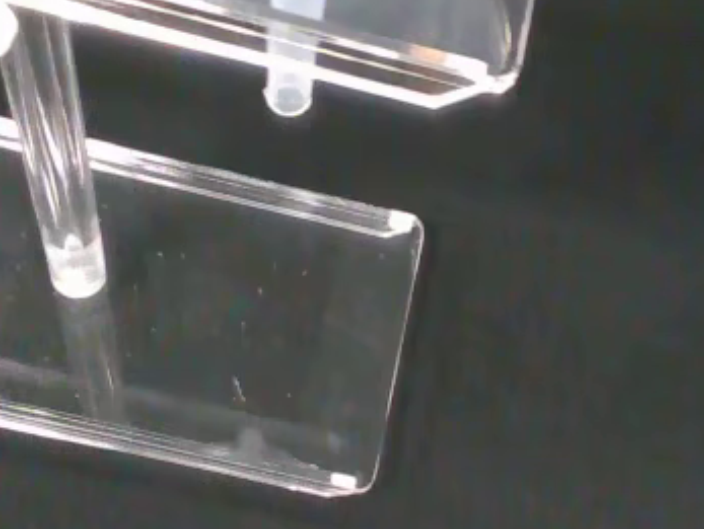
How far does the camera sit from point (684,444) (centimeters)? 37.3cm
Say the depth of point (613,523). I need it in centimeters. 35.9cm
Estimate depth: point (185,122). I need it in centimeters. 40.9cm
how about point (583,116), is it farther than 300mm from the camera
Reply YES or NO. YES
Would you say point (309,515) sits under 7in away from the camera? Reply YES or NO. NO
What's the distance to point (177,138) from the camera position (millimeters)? 406mm
